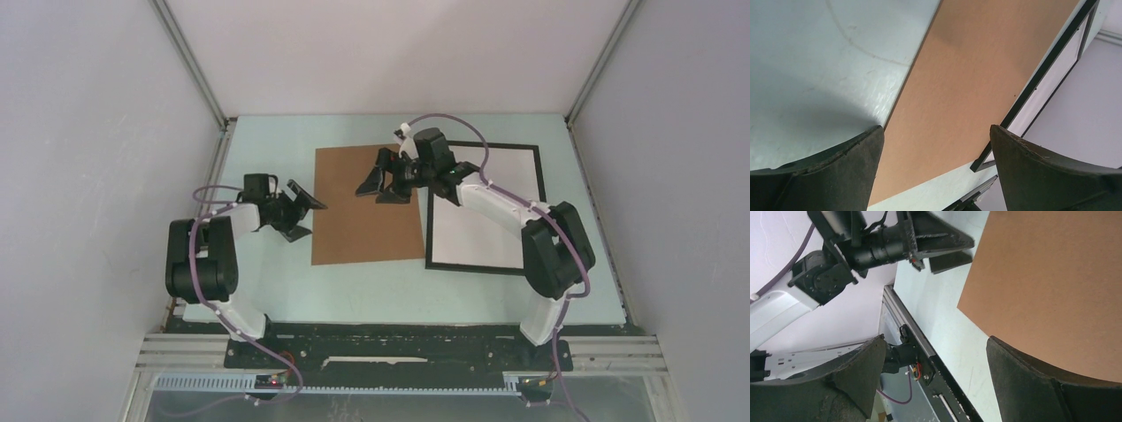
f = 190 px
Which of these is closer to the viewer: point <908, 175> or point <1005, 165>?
point <1005, 165>
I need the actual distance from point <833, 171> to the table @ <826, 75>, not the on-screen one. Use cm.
4.9
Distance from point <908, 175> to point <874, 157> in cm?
11.1
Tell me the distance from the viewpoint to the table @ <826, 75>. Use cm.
9.9
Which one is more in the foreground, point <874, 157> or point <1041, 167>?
point <1041, 167>
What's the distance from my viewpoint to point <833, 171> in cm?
8.3
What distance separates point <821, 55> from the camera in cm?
9.3
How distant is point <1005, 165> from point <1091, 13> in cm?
48.9
